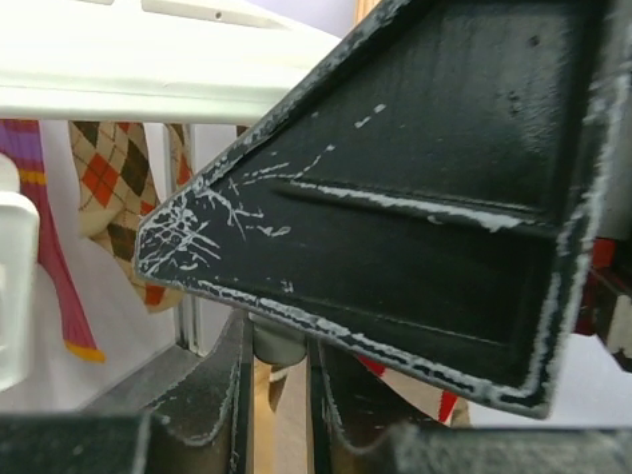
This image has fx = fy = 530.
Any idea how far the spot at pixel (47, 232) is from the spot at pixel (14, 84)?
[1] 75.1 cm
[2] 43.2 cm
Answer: 2
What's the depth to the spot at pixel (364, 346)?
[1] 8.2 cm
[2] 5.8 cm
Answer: 1
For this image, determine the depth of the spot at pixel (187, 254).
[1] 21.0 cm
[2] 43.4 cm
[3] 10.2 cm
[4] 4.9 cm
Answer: 3
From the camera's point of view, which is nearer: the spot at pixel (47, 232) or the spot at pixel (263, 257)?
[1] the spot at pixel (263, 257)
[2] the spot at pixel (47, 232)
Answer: 1
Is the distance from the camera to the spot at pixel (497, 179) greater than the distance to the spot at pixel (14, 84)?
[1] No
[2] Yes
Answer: 1
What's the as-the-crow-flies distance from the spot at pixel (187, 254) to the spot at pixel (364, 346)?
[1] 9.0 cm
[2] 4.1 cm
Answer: 2
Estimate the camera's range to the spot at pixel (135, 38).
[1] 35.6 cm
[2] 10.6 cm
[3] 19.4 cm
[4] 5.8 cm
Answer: 2
